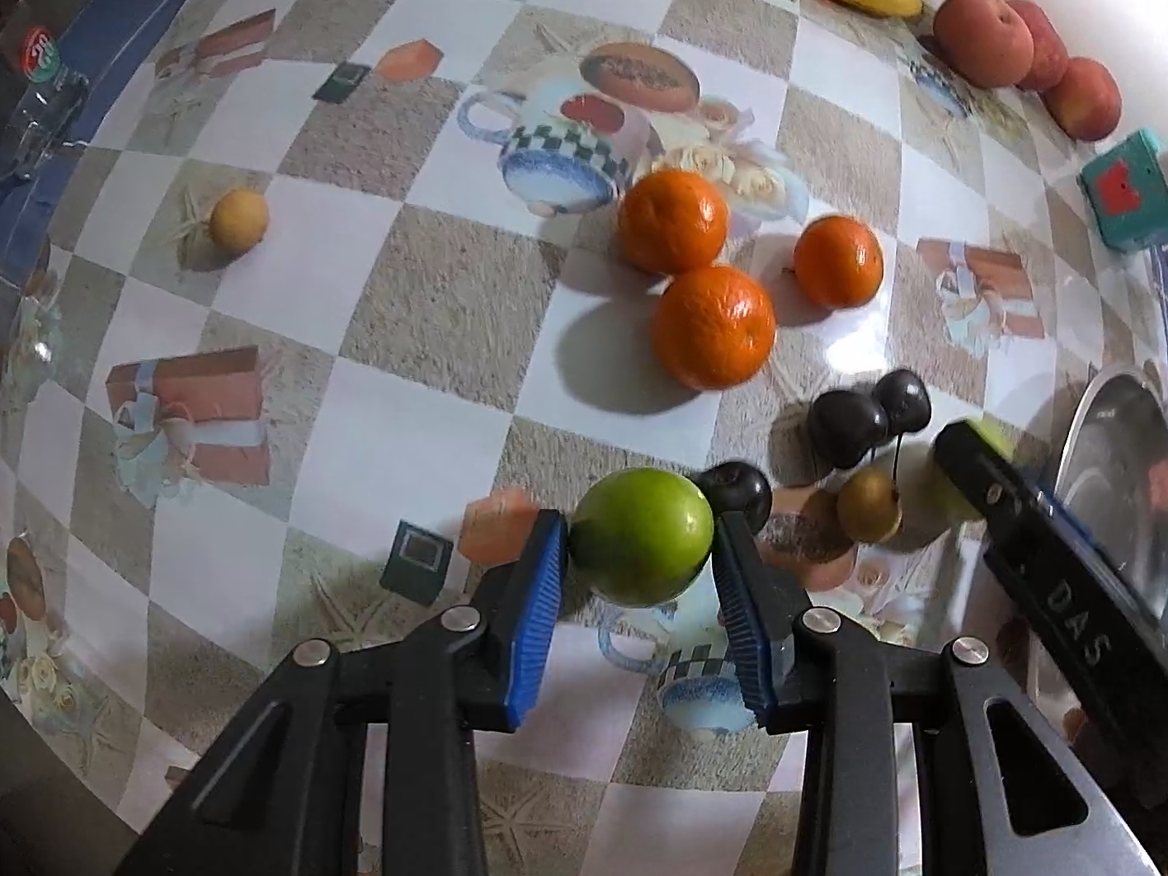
Is the round green fruit near (641, 529) wider than 4.8 centimetres in width?
no
Given that the round green fruit near (641, 529) won't move, must the small yellow fruit near (237, 224) go left or right to reach it?
right
vertically in the picture, does the small yellow fruit near (237, 224) go down or up to reach the round green fruit near (641, 529)?
down
